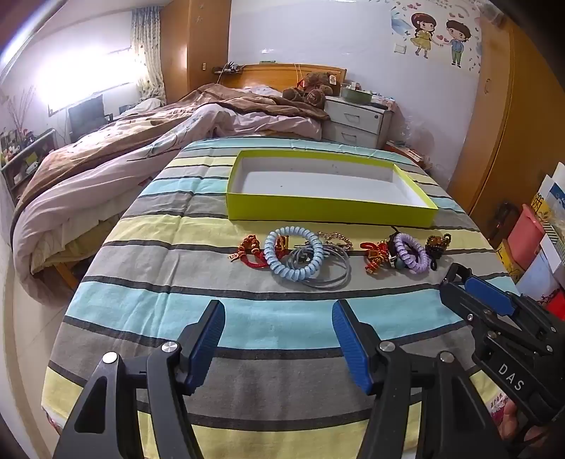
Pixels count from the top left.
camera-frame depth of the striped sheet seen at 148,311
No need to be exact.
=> 15 cm.
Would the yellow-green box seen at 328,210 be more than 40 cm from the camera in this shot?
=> No.
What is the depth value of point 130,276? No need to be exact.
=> 17 cm.
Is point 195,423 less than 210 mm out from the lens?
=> Yes.
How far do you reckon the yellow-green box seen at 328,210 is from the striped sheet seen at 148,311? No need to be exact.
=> 21 cm.
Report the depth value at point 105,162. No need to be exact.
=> 51 cm.
